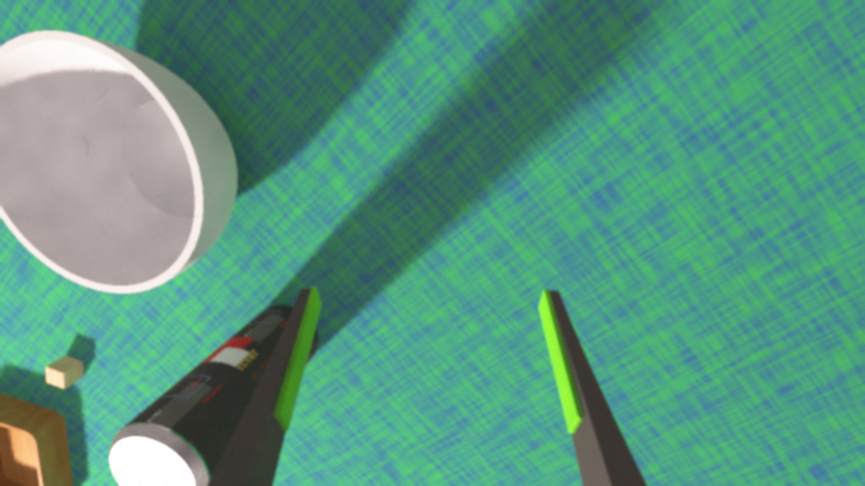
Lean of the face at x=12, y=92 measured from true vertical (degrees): 6°
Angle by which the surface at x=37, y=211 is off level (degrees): 83°
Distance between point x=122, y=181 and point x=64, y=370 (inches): 7.6 inches
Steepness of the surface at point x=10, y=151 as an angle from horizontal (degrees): 84°
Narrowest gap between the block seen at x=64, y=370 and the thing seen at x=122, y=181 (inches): 6.4 inches
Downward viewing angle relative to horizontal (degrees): 70°
